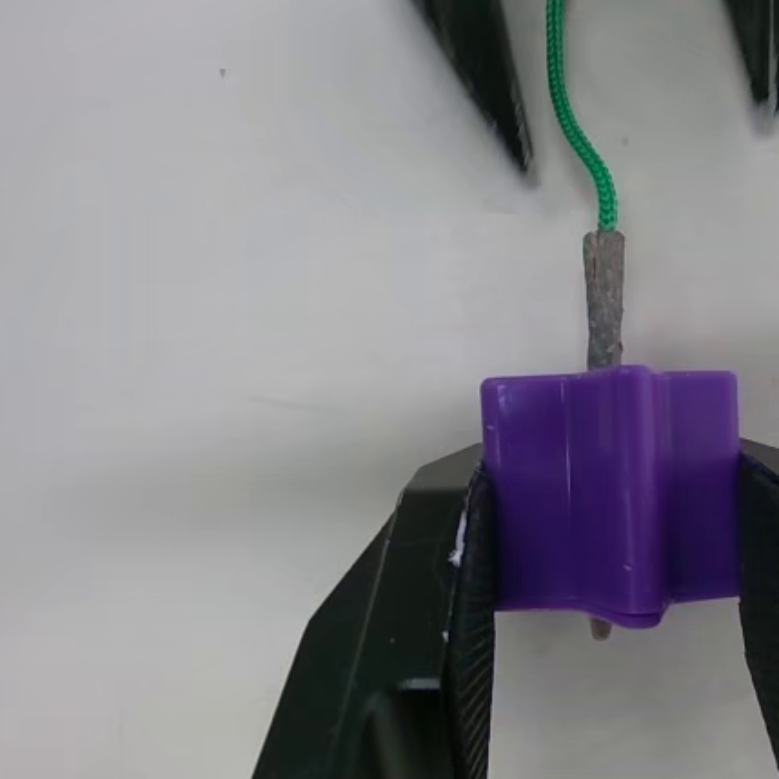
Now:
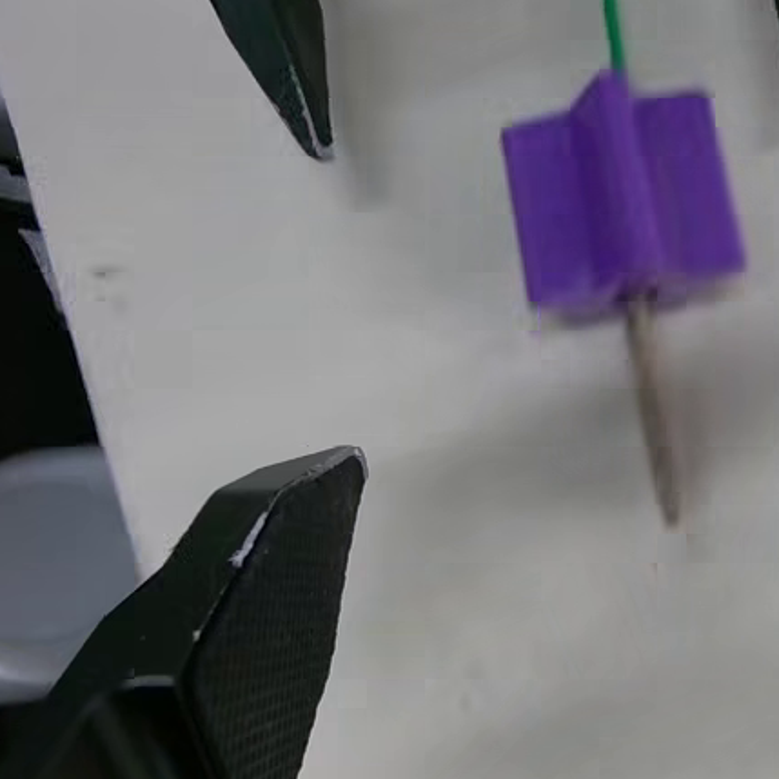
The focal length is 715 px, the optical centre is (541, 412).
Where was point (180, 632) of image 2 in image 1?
on the gripper
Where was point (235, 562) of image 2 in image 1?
on the gripper
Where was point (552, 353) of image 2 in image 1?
hidden
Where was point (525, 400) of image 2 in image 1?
hidden
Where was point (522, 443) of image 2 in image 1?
hidden
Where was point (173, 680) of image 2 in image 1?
on the gripper
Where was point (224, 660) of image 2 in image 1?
on the gripper
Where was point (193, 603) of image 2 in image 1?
on the gripper
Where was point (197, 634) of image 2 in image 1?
on the gripper
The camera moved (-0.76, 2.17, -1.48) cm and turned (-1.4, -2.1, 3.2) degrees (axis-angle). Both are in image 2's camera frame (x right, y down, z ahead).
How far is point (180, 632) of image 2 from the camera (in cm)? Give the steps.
Match in image 1: it moves with the camera, so can't triangulate
Estimated depth ≈ 5.8 cm
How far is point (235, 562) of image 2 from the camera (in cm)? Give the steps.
Match in image 1: it moves with the camera, so can't triangulate
Estimated depth ≈ 6.4 cm
